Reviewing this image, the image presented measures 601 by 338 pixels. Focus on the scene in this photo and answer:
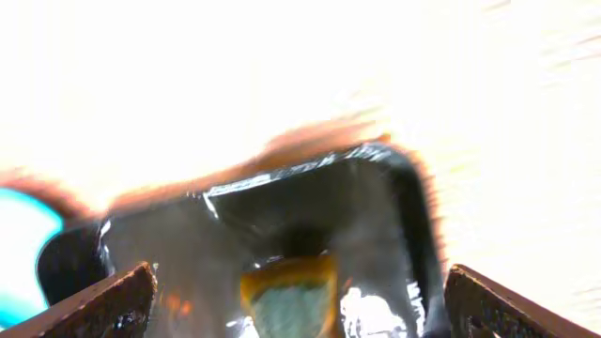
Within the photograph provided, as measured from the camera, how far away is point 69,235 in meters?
0.17

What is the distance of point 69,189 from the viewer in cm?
17.5

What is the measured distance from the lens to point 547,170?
0.589 ft

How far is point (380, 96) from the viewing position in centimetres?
17.1

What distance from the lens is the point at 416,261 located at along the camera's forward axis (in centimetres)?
18.4

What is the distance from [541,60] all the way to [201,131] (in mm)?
196

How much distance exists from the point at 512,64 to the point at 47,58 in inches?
10.12

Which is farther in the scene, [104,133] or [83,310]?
[104,133]

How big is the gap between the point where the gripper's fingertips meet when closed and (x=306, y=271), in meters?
0.07

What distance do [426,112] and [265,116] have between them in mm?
92

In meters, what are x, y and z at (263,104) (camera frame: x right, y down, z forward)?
(-0.019, -0.035, 0.170)

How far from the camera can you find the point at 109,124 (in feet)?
0.56

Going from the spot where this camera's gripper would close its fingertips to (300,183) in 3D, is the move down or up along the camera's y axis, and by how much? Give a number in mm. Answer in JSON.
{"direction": "up", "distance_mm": 26}

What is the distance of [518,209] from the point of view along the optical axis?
183 millimetres

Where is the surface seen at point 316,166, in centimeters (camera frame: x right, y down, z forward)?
(1.1, -0.1, 17.5)

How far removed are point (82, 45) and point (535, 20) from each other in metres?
0.25

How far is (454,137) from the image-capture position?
0.576 feet

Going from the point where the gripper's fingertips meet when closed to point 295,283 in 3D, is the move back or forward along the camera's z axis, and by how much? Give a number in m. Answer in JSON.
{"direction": "forward", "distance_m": 0.063}

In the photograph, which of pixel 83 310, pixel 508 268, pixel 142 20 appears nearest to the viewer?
pixel 83 310

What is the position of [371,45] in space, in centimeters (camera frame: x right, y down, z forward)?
(4.0, -6.7, 16.7)

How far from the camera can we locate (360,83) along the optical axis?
0.557 ft

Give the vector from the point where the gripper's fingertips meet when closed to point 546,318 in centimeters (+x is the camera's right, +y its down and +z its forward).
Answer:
(5.0, -0.4, -3.4)

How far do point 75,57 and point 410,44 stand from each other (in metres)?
0.18

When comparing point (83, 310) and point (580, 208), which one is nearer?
point (83, 310)

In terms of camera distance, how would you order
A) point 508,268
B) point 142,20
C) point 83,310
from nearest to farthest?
point 83,310, point 142,20, point 508,268

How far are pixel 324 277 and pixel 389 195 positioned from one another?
6.0 cm
